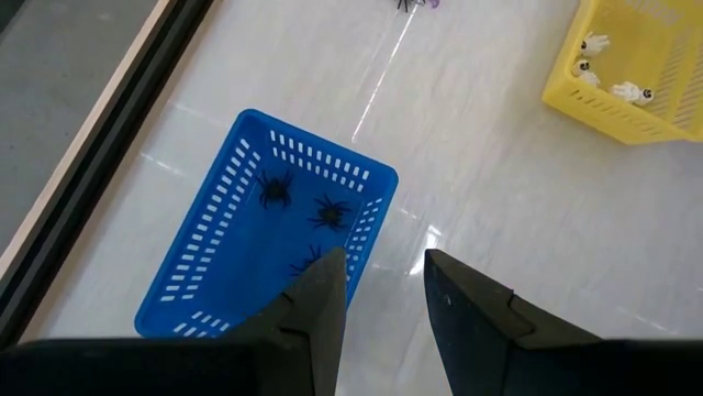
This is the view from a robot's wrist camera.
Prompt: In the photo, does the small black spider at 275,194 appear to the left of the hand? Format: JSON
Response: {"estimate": true}

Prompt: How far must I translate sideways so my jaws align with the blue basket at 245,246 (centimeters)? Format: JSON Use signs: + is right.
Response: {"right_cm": -9.4}

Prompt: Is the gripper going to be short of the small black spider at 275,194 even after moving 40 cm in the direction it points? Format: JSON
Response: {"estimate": false}

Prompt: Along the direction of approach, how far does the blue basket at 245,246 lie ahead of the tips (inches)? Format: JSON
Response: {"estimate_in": 5.8}

